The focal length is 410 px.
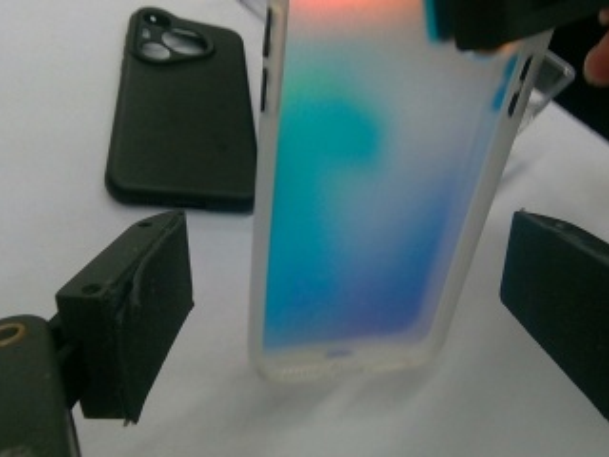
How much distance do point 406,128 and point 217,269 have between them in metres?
0.114

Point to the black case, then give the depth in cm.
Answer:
[183,122], 22.7 cm

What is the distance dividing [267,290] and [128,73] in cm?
17.8

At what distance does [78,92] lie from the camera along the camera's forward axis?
0.228 metres

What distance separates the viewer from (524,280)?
3.46 inches

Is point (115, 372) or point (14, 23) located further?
point (14, 23)

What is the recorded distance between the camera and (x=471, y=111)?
0.113 metres

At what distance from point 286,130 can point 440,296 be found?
0.081 meters

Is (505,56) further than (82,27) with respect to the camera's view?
No

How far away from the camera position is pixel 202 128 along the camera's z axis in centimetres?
22.9

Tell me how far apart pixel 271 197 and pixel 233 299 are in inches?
3.33

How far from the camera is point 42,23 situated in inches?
9.92

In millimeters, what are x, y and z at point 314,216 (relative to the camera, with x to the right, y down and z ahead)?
(3, -4, 120)

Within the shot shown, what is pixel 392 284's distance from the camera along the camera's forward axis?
0.138 meters

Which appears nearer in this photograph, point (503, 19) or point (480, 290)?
point (503, 19)

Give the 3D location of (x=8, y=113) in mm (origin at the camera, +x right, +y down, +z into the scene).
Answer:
(-149, -58, 205)

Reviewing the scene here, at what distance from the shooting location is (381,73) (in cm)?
10.3

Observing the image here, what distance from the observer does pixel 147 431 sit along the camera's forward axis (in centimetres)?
14.5
